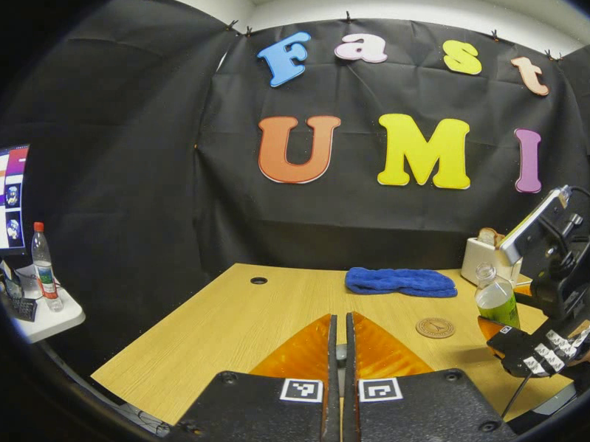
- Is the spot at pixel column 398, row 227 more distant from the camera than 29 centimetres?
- yes
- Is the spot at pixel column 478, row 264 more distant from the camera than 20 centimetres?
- yes
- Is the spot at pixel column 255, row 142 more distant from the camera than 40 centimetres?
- yes
